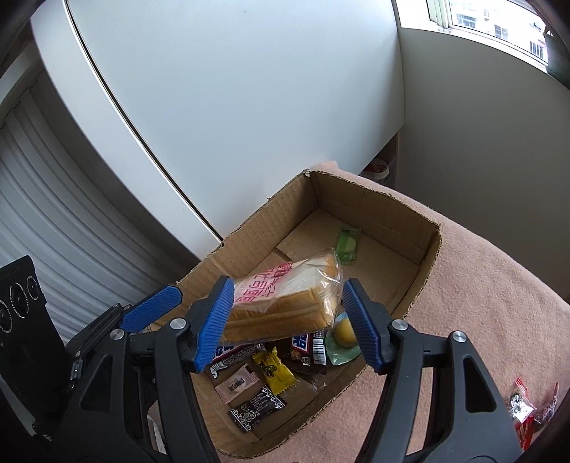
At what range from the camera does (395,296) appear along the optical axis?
18.8cm

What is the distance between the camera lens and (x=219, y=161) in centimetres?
24.7

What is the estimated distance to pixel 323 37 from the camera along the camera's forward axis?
24.6 centimetres

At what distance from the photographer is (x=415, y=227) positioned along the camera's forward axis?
178 mm

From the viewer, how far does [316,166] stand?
0.37 m

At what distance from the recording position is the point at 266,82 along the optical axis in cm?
23.5

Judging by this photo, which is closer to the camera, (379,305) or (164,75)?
(379,305)

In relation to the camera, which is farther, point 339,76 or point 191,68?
point 339,76

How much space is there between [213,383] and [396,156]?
0.80 meters

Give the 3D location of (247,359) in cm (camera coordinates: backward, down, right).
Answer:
(-18.7, 13.4, -3.9)

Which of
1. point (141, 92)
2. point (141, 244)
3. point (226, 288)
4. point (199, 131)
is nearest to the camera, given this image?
point (226, 288)

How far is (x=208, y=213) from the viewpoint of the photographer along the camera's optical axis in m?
0.27

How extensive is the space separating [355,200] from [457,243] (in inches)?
5.35

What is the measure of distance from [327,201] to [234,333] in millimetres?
183

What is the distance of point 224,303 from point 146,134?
182 mm

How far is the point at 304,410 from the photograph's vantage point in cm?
14.1

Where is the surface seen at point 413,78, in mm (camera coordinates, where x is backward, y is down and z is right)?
(-431, -405, 352)
